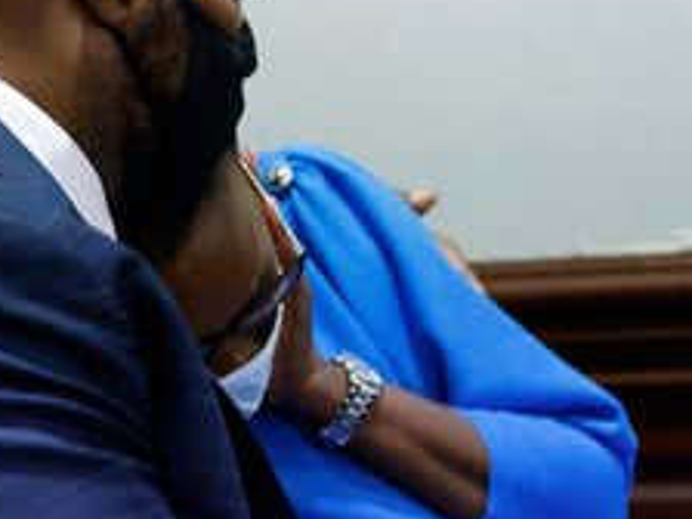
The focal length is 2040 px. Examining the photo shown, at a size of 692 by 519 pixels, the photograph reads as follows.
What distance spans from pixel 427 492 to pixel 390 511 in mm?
35

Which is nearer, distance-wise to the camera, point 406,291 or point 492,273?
point 406,291

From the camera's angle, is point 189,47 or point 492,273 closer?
point 189,47

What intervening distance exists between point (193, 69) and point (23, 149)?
180 mm

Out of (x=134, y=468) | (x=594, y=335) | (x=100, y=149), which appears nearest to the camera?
(x=134, y=468)

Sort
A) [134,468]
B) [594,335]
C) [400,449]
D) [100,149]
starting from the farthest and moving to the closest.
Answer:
[594,335] → [400,449] → [100,149] → [134,468]

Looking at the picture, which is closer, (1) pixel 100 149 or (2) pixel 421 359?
(1) pixel 100 149

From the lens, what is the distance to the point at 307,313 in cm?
158

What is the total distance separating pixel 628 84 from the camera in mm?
2367

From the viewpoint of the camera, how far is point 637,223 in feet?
7.83

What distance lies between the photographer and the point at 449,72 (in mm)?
2387

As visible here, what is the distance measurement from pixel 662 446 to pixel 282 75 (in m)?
0.62

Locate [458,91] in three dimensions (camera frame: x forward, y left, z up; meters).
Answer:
(2.39, -0.13, 0.20)

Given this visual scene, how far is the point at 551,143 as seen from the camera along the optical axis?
2.38 meters

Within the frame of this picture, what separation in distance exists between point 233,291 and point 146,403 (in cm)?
35

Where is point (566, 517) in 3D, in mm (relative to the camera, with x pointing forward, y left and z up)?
(1678, -183, -213)

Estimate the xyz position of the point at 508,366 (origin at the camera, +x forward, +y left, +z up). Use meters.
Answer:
(1.74, -0.14, -0.09)

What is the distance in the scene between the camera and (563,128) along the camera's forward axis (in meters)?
2.38

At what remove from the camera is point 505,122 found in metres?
2.38

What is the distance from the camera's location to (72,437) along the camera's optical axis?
3.63ft

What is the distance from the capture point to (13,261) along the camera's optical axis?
1.10 meters

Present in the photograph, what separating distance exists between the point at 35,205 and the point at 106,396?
11 centimetres

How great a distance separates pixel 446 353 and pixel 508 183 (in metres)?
0.68
